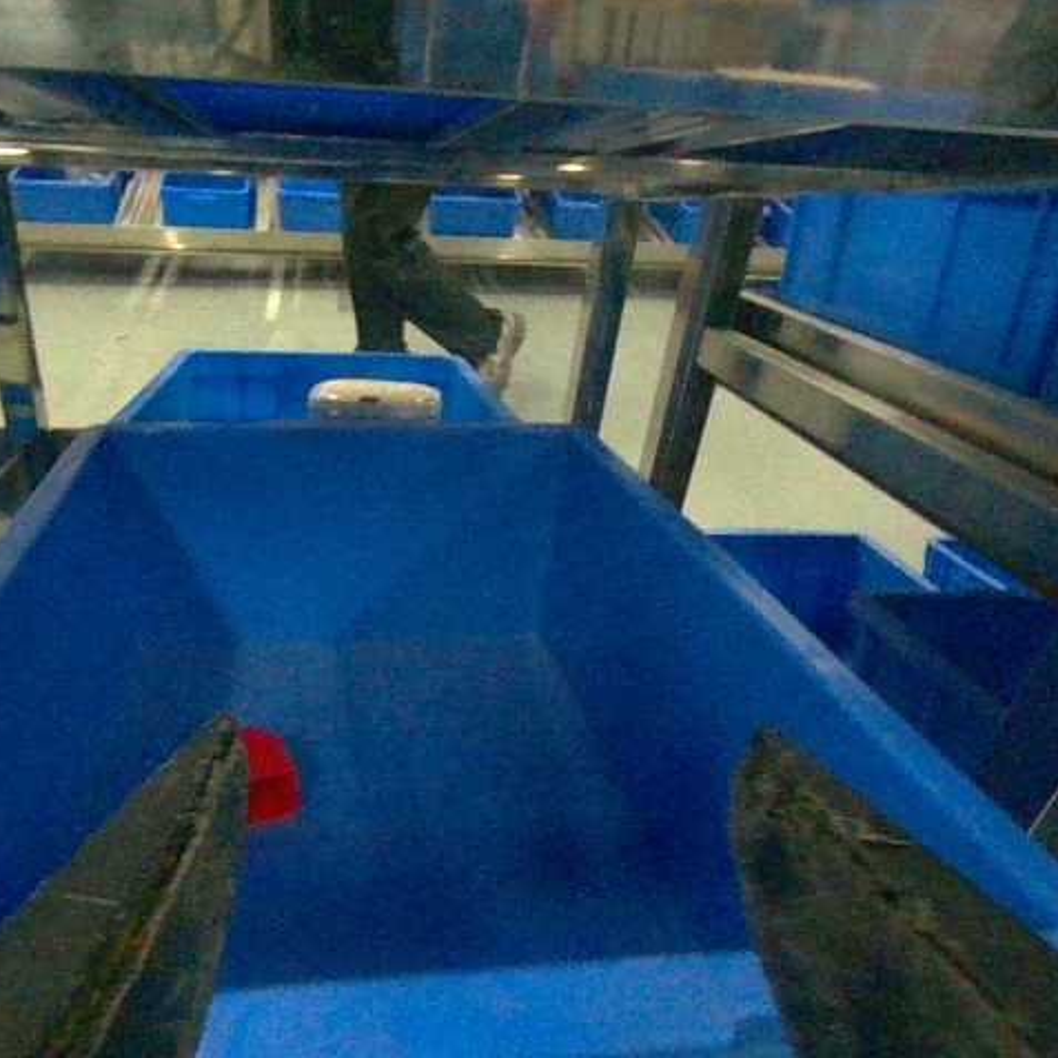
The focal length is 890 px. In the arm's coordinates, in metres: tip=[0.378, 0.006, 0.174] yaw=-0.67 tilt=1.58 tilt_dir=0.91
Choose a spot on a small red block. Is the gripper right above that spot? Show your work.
Small red block: at (267, 775)
Spot straight below the gripper: below the picture
Offset right in the picture ≈ -0.077 m
Offset up in the picture ≈ 0.284 m
Picture right, in the arm's axes = (cos(yaw), sin(yaw)) = (cos(-0.67), sin(-0.67)) = (0.784, -0.621)
Picture up, in the arm's axes = (-sin(yaw), cos(yaw)) = (0.621, 0.784)
Move = offset right × picture right + offset up × picture up = -0.077 × (0.784, -0.621) + 0.284 × (0.621, 0.784) = (0.116, 0.270) m
Goal = tip + move = (0.378, 0.006) + (0.116, 0.270) = (0.494, 0.276) m
Length of the move = √(0.116² + 0.270²) = 0.294 m
Lined up (within 0.02 m)? 0.294 ≥ 0.02, so no
